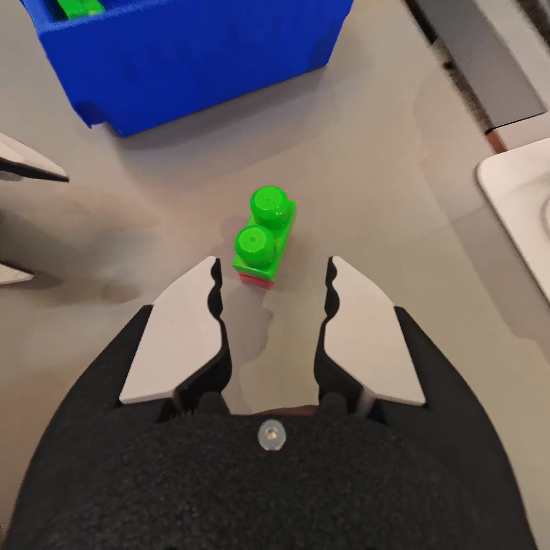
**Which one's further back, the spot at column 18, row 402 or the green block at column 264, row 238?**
spot at column 18, row 402

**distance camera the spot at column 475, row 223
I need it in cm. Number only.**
26.8

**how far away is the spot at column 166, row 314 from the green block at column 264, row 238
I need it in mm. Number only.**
84

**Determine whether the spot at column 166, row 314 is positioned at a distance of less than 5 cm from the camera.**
Nope.

